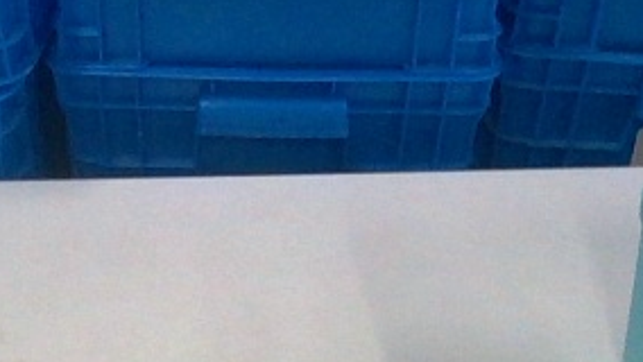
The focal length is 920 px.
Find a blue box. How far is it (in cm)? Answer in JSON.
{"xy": [134, 121], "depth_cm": 64.6}
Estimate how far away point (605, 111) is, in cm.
68.3
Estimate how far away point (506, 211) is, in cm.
57.2
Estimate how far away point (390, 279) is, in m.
0.514
